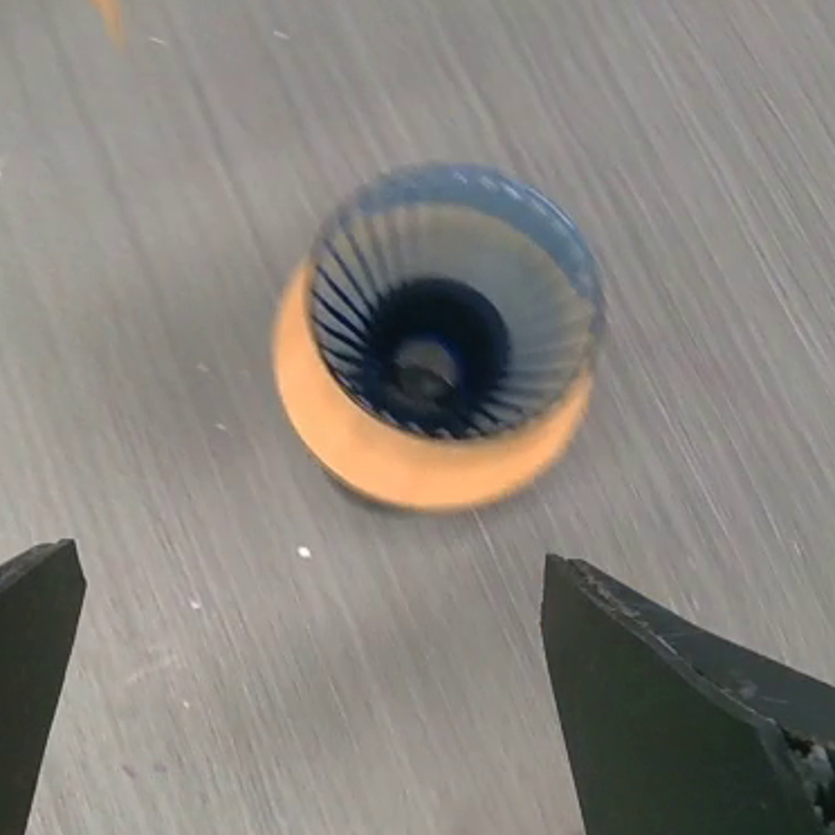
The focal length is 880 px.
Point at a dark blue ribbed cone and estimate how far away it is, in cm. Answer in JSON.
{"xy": [456, 299], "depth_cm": 33.9}
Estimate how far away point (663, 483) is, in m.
0.469
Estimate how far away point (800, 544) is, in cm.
46.4
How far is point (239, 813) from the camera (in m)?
0.433
